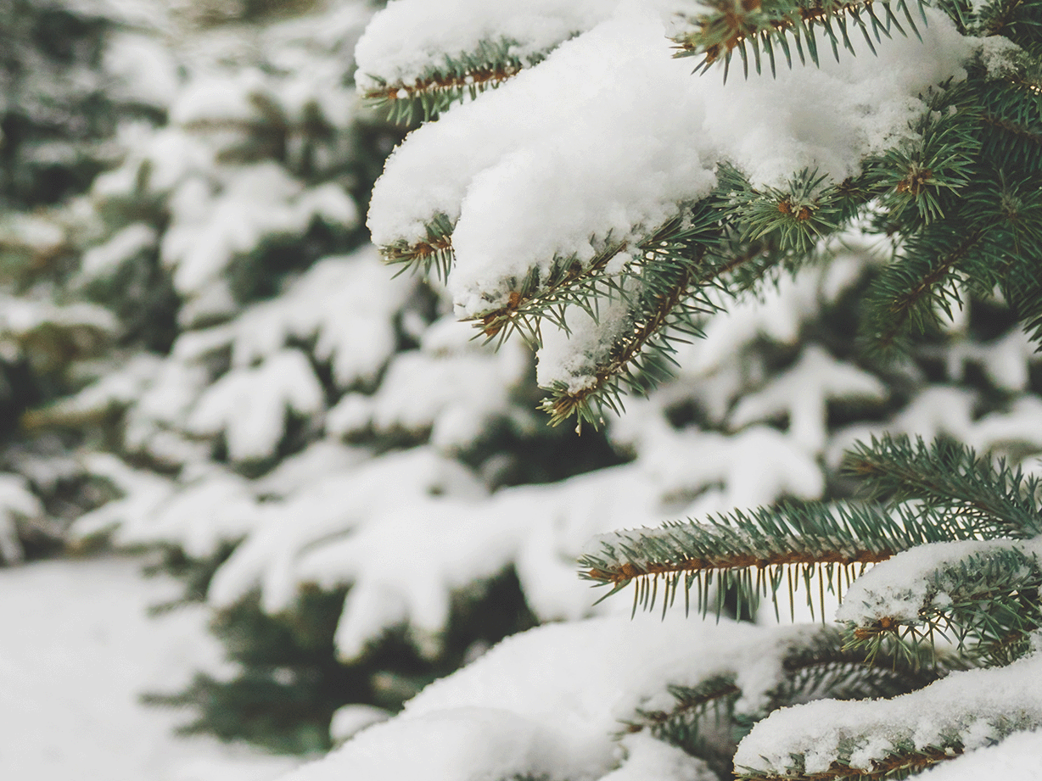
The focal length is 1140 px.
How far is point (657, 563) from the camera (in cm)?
58.7
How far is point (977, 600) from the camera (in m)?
0.56
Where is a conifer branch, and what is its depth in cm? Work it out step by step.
Pixel: (759, 553)
Endpoints: (584, 576), (970, 527)
Apparent size = √((970 - 584)² + (576 - 527)²) = 389 px
True size ≈ 21.0 cm
Distance = focal length · true size / apparent size = 1140 · 21.0 / 389 = 61.5 cm
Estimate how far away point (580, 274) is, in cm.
52.1
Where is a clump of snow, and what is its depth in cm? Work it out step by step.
Pixel: (634, 146)
Endpoints: (368, 217), (970, 49)
Apparent size = √((970 - 368)² + (217 - 49)²) = 625 px
True size ≈ 30.5 cm
Distance = focal length · true size / apparent size = 1140 · 30.5 / 625 = 55.6 cm
